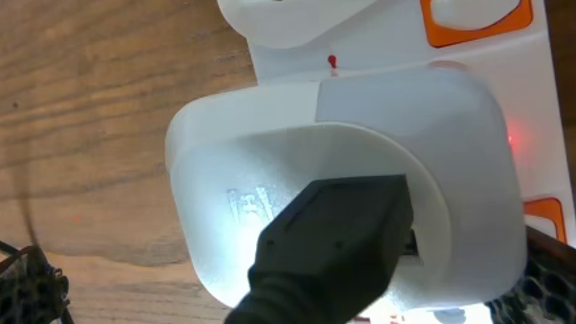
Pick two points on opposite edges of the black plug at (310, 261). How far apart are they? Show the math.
Real size ≈ 1.6 cm
Edge pixels: (259, 240), (382, 292)
Size in pixels = √((382 − 259)² + (292 − 240)²) = 134 px
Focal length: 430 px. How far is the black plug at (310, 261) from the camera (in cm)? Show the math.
Depth = focal length × real size ÷ size in pixels = 430 × 1.6 ÷ 134 = 5.1 cm
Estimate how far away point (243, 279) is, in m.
0.090
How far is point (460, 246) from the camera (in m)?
0.068
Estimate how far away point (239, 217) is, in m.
0.085
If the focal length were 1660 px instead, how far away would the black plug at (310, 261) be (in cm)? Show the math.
Depth = focal length × real size ÷ size in pixels = 1660 × 1.6 ÷ 134 = 19.8 cm
